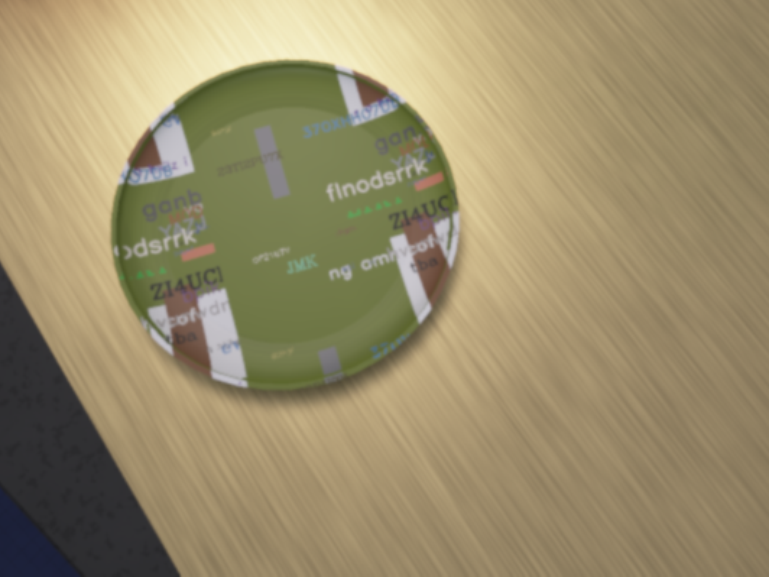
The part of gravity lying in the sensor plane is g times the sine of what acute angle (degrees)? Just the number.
13
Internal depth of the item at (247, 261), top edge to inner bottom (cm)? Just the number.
0.9
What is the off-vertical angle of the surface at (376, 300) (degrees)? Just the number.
87
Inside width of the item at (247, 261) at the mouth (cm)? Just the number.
14.3
